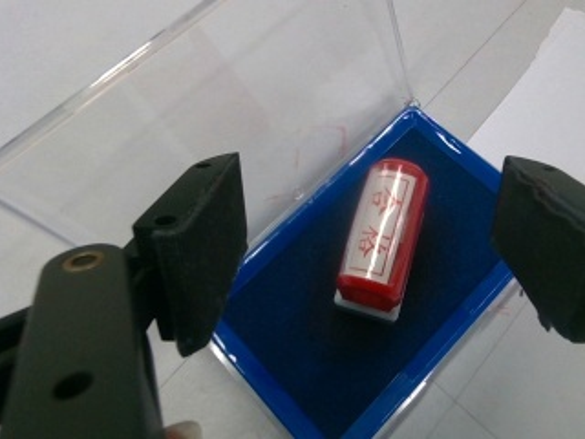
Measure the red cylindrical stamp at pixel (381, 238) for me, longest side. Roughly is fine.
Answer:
Around 58 millimetres, longest side.
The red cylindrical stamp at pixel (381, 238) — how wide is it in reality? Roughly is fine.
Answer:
I'd put it at 24 millimetres.
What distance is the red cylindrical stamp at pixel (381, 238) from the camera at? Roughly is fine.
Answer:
139 millimetres.
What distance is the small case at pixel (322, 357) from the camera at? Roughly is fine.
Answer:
Roughly 150 millimetres.
